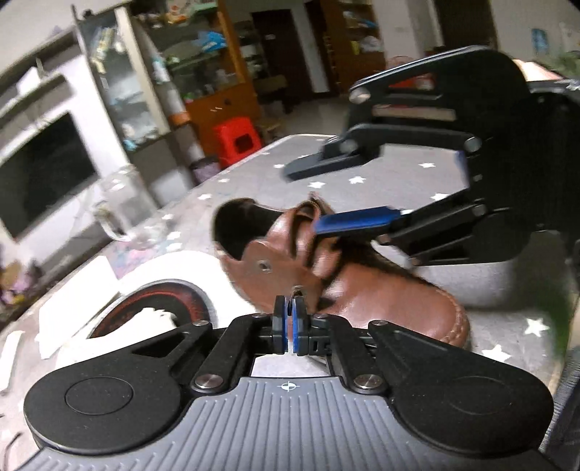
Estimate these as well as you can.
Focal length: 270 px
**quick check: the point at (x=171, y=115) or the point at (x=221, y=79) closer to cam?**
The point at (x=171, y=115)

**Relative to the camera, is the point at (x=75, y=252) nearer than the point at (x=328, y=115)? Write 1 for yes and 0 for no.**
1

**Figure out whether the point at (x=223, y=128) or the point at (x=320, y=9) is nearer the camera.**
The point at (x=223, y=128)

